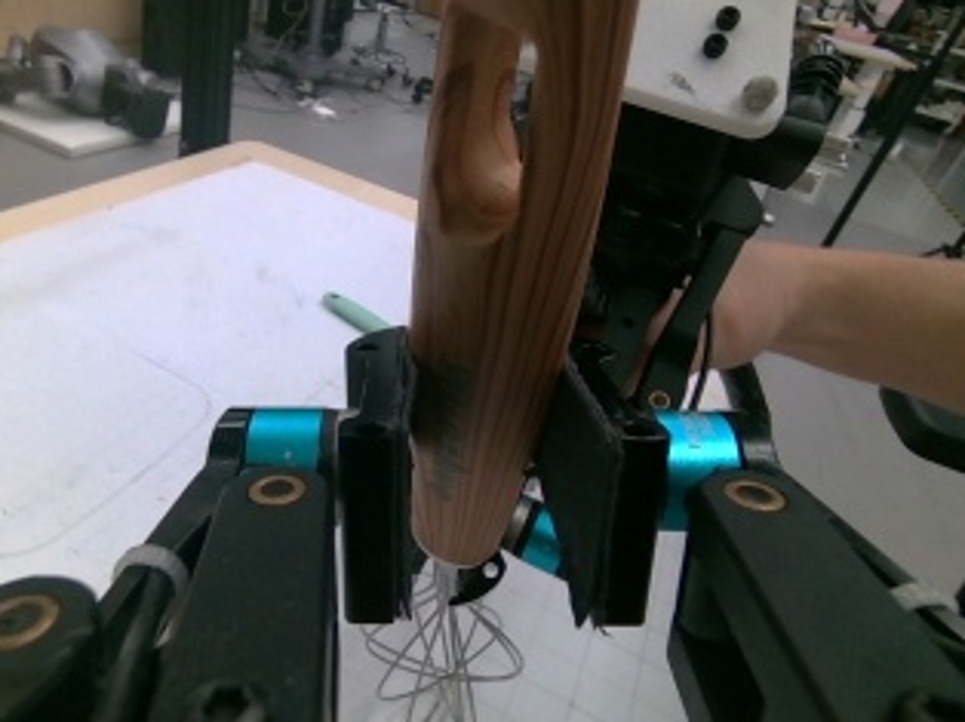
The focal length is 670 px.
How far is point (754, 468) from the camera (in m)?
0.078
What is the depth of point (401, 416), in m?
0.081
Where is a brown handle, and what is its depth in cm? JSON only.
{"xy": [505, 207], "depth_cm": 7.8}
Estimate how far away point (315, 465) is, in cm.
8.2
